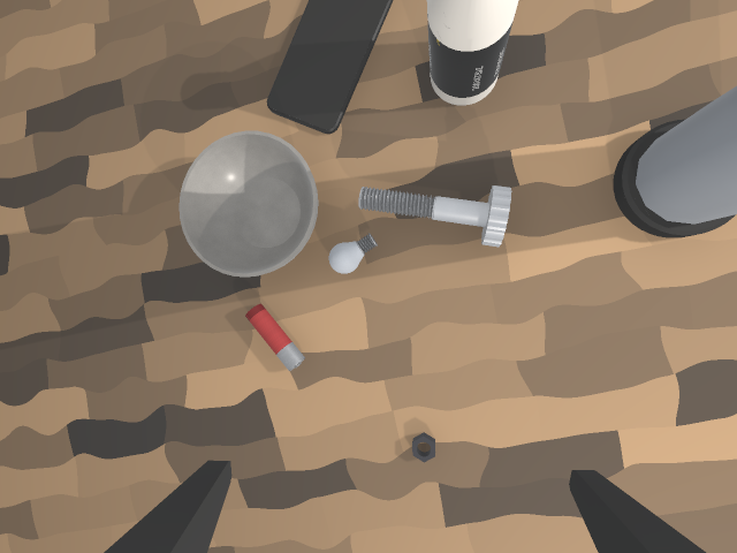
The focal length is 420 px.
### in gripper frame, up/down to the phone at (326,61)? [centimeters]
up by 15.9 centimetres

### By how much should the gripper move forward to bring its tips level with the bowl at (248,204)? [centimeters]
about 30.9 centimetres

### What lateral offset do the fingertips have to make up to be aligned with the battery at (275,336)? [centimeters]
left by 9.2 centimetres

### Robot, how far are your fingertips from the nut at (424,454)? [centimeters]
about 27.4 centimetres

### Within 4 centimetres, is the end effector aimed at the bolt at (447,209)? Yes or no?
no

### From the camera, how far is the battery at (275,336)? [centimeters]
about 37.1 centimetres

